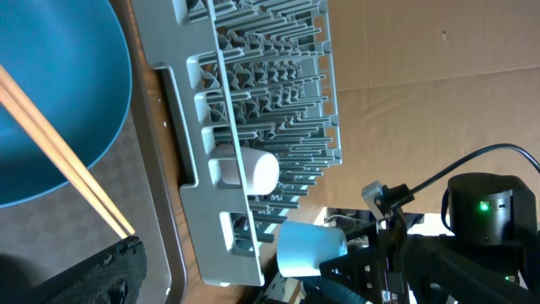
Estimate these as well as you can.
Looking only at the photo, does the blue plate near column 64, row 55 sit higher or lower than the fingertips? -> The blue plate near column 64, row 55 is higher in the photo.
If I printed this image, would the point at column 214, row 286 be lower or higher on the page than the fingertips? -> In the image, the point at column 214, row 286 appears lower than the fingertips.
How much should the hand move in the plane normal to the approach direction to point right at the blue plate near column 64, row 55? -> Move the gripper 17.9 centimetres left and 4.4 centimetres up.
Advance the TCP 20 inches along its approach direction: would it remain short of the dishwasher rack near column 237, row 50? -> No.
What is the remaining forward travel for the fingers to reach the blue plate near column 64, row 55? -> About 17.7 centimetres, forward only.
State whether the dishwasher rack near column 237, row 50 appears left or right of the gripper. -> Easy: left.
